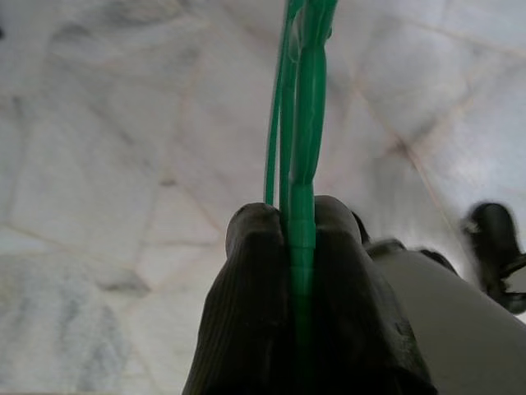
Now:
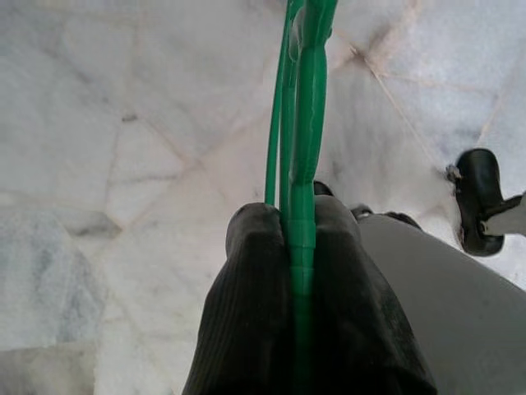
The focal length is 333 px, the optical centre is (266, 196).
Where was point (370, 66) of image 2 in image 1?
[412, 158]
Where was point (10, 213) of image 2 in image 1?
[42, 261]
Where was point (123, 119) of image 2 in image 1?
[162, 183]
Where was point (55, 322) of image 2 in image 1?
[76, 370]
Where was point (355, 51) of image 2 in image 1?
[399, 143]
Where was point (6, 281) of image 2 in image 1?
[32, 326]
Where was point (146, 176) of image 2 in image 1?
[180, 241]
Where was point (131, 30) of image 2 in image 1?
[178, 98]
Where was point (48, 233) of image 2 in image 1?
[77, 284]
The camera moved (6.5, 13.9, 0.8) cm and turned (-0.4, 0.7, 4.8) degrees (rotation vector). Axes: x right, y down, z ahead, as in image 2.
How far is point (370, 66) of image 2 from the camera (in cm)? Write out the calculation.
In image 1: (412, 158)
Lens distortion: small
With the camera's turn undone = (412, 158) rotated by (0.4, -0.7, -4.8) degrees = (404, 144)
Shift in y = 144 - 66 = 78 px
Pixels from centre = 144 - 196 = -52 px
Depth = (focal length * move down - pixels from centre * move ahead) / shift = (333 * 13.9 - (-52) * 0.8) / 78 = (4628.7 - (-41.6)) / 78 = 4670.3 / 78 = 59.9 cm
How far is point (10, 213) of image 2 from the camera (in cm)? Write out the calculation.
In image 1: (42, 261)
Lens distortion: small
With the camera's turn undone = (42, 261) rotated by (0.4, -0.7, -4.8) degrees = (43, 278)
Shift in y = 278 - 213 = 65 px
Pixels from centre = 278 - 196 = 82 px
Depth = (focal length * move down - pixels from centre * move ahead) / shift = (333 * 13.9 - 82 * 0.8) / 65 = (4628.7 - 65.6) / 65 = 4563.1 / 65 = 70.2 cm
